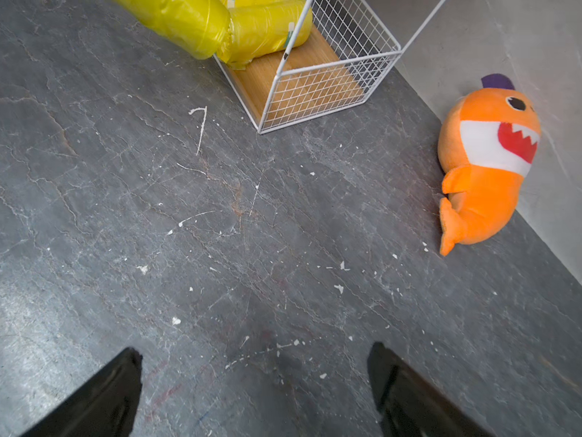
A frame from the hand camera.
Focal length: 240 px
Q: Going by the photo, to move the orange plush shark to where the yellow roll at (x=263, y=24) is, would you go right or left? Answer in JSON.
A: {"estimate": "left"}
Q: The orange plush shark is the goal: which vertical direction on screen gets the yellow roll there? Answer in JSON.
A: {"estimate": "down"}
